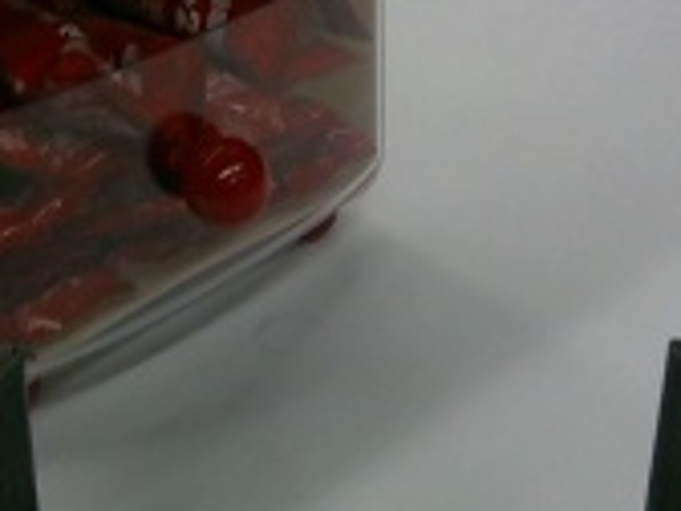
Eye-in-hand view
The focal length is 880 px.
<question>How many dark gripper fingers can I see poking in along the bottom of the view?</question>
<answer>There are two, one at each side.</answer>
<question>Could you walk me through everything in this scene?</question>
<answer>A clear container with rounded edges fills the upper left, and shiny red wrapped items show through its side. A glossy round red knob sticks out from the front of it. The container stands on a plain whitish surface with a soft shadow, and dark gripper fingers show at the lower left and right edges.</answer>
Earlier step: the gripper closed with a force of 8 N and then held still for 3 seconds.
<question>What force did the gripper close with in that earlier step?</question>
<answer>8 N</answer>
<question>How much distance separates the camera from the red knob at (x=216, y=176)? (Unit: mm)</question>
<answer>167mm</answer>
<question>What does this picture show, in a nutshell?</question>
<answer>It shows a robot gripper's view of a clear container with a red knob, holding red wrapped items, on a whitish surface.</answer>
